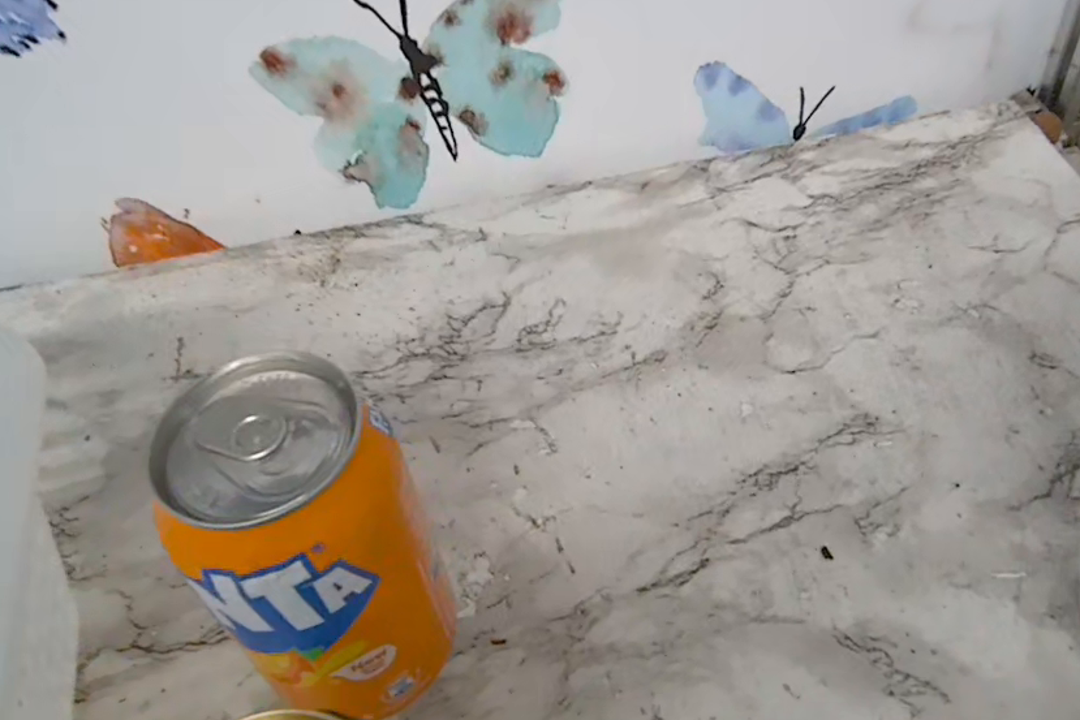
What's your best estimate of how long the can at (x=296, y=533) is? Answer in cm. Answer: About 11.5 centimetres
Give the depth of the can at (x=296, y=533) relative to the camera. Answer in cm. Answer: About 21.8 centimetres
